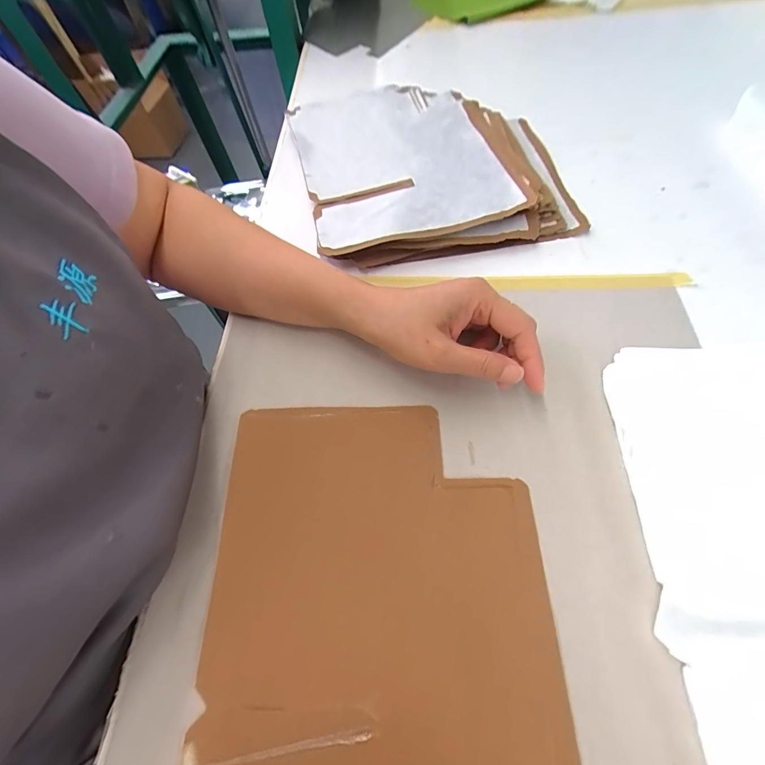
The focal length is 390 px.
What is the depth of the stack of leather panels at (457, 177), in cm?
39.6
